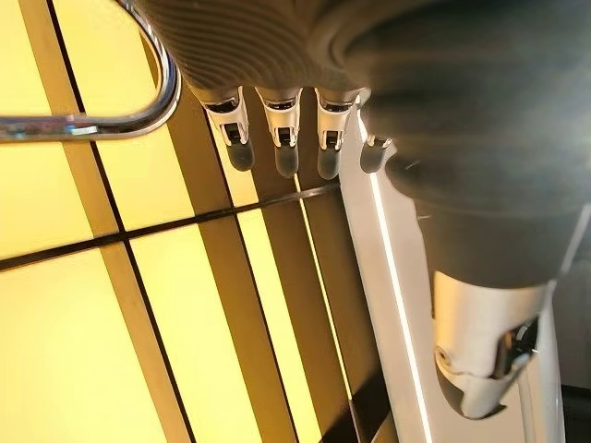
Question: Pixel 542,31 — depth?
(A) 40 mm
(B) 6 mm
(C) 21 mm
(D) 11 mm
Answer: A

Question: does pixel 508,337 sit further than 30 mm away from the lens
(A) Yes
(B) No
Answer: A

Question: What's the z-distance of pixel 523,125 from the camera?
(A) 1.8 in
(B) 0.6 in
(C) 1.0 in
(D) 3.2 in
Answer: A

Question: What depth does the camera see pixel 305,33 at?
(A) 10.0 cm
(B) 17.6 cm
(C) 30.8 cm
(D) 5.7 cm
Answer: D

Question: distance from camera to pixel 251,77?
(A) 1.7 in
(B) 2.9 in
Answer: B

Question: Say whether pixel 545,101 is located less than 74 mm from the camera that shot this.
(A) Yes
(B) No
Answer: A

